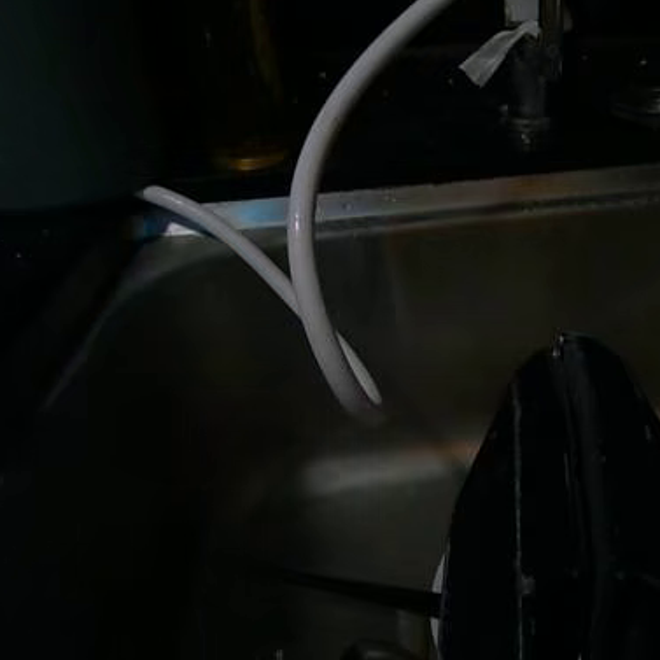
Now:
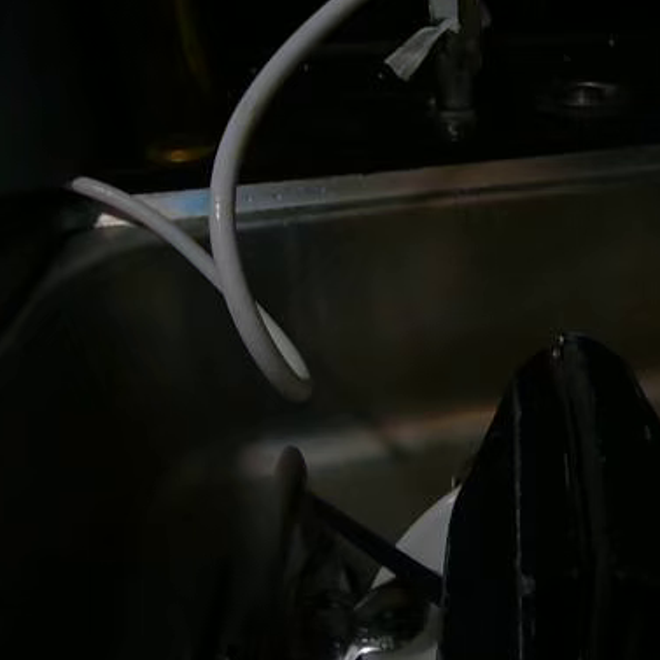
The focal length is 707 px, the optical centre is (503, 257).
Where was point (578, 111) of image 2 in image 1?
[657, 119]
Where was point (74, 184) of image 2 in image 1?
[145, 193]
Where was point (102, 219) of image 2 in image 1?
[171, 228]
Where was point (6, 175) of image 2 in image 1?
[79, 184]
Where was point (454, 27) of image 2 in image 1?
[533, 31]
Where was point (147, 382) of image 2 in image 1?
[214, 396]
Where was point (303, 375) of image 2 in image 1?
[376, 400]
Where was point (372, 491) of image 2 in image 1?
[436, 512]
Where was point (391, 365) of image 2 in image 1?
[458, 381]
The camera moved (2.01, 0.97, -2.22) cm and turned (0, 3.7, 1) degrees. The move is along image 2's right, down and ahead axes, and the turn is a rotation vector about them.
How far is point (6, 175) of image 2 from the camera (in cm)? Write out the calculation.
Same point in image 1: (79, 184)
Lens distortion: small
With the camera's turn undone = (79, 184) rotated by (0, -3.7, -1) degrees = (13, 189)
Parallax in y = 189 − 175 = 14 px
Pixels from centre = 189 − 257 = -68 px
Depth = (focal length × move down − pixels from centre × move ahead) / parallax = (707 × 0.97 − (-68) × (-2.22)) / 14 = (685.79 − 150.96) / 14 = 534.83 / 14 = 38.2 cm
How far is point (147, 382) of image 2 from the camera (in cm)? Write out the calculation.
Same point in image 1: (214, 396)
Lens distortion: small
With the camera's turn undone = (214, 396) rotated by (0, -3.7, -1) degrees = (162, 406)
Parallax in y = 406 − 382 = 24 px
Pixels from centre = 406 − 257 = 149 px
Depth = (focal length × move down − pixels from centre × move ahead) / parallax = (707 × 0.97 − 149 × (-2.22)) / 24 = (685.79 − (-330.78)) / 24 = 1016.57 / 24 = 42.4 cm
